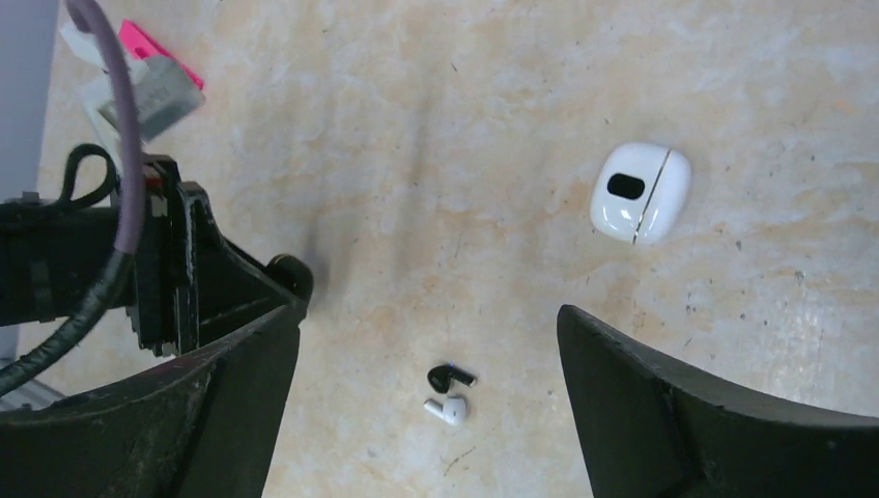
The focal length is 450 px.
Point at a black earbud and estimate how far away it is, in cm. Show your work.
Location: (444, 372)
Edge pixels: (429, 382), (467, 372)
Span in the image = sqrt((467 - 429)^2 + (382 - 372)^2) = 39 px
Physical span: about 2.6 cm
Depth = focal length * physical span / span in the image = 450 * 2.6 / 39 = 30.0 cm
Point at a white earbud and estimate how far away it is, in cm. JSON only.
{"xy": [450, 412], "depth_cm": 28.8}
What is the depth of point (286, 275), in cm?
31.7
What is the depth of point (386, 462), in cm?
32.2
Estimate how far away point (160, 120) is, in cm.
21.7
